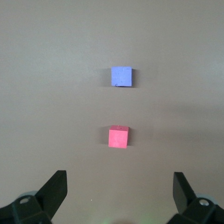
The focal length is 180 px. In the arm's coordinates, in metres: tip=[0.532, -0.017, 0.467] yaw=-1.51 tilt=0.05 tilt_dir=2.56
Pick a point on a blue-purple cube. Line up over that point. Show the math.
Blue-purple cube: pixel (121, 76)
Going straight down, the gripper lands at: (132, 114)
Gap right in the picture ≈ -0.029 m
Gap up in the picture ≈ 0.126 m
Picture right, in the arm's axes = (cos(yaw), sin(yaw)) = (cos(-1.51), sin(-1.51)) = (0.061, -0.998)
Picture up, in the arm's axes = (-sin(yaw), cos(yaw)) = (0.998, 0.061)
Move = gap right × picture right + gap up × picture up = -0.029 × (0.061, -0.998) + 0.126 × (0.998, 0.061) = (0.124, 0.037) m
Target = tip + move = (0.532, -0.017) + (0.124, 0.037) = (0.656, 0.020) m
Length of the move = √(0.124² + 0.037²) = 0.129 m
Lined up before moving (within 0.02 m)? 0.129 ≥ 0.02, so no
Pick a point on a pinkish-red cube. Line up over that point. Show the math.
Pinkish-red cube: pixel (119, 137)
Going straight down, the gripper lands at: (132, 114)
Gap right in the picture ≈ -0.044 m
Gap up in the picture ≈ -0.064 m
Picture right, in the arm's axes = (cos(yaw), sin(yaw)) = (cos(-1.51), sin(-1.51)) = (0.061, -0.998)
Picture up, in the arm's axes = (-sin(yaw), cos(yaw)) = (0.998, 0.061)
Move = gap right × picture right + gap up × picture up = -0.044 × (0.061, -0.998) + (-0.064) × (0.998, 0.061) = (-0.067, 0.040) m
Target = tip + move = (0.532, -0.017) + (-0.067, 0.040) = (0.465, 0.023) m
Length of the move = √((-0.067)² + 0.040²) = 0.078 m
Lined up before moving (within 0.02 m)? 0.078 ≥ 0.02, so no
